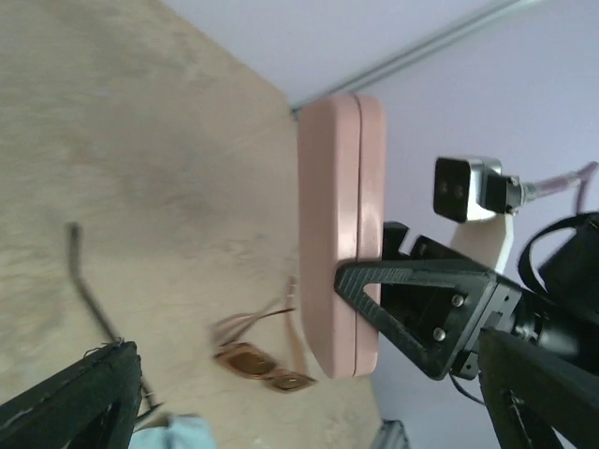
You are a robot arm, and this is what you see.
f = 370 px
What's the camera's distance to the spot at (16, 421)?
about 5.8 centimetres
Between the spot at (209, 376) and the spot at (16, 421), how far is it?
about 32.0 centimetres
The spot at (550, 177) or the spot at (100, 383): which one is farther away from the camera?
the spot at (550, 177)
Compare the spot at (533, 327) with the spot at (97, 189): which one is closer to the camera?
the spot at (533, 327)
The spot at (209, 376) closer than 24 centimetres to the lens?
no
